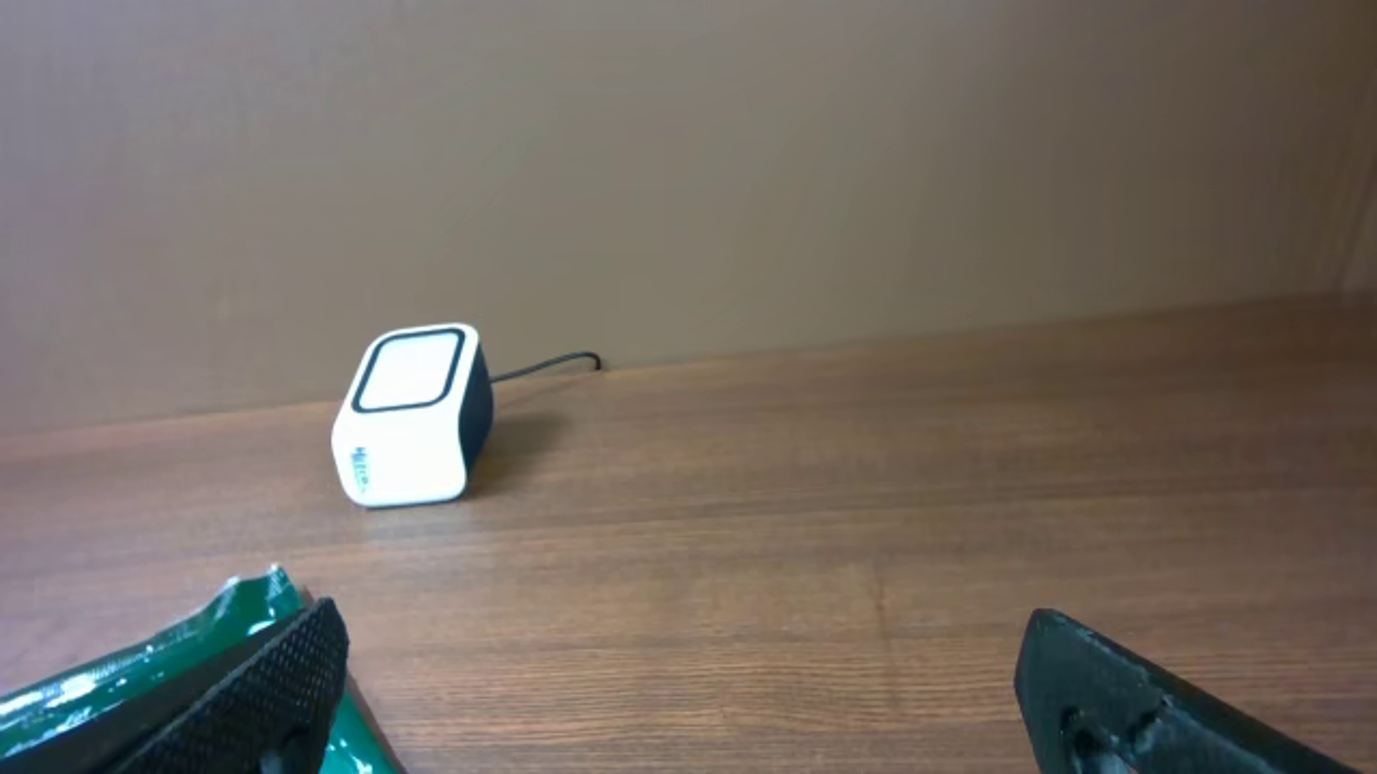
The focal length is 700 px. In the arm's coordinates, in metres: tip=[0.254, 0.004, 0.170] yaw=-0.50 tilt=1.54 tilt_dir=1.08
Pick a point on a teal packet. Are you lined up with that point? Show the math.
Teal packet: pixel (59, 701)
Spot straight below the gripper: below the image
Gap right in the image ≈ -0.322 m
Gap up in the image ≈ 0.157 m
Image right, in the arm's axes = (cos(yaw), sin(yaw)) = (cos(-0.50), sin(-0.50)) = (0.878, -0.479)
Image up, in the arm's axes = (-sin(yaw), cos(yaw)) = (0.479, 0.878)
Move = gap right × image right + gap up × image up = -0.322 × (0.878, -0.479) + 0.157 × (0.479, 0.878) = (-0.208, 0.292) m
New position = tip + move = (0.254, 0.004) + (-0.208, 0.292) = (0.046, 0.296) m
Length of the move = √((-0.208)² + 0.292²) = 0.359 m
Lined up (within 0.02 m)? 0.359 ≥ 0.02, so no
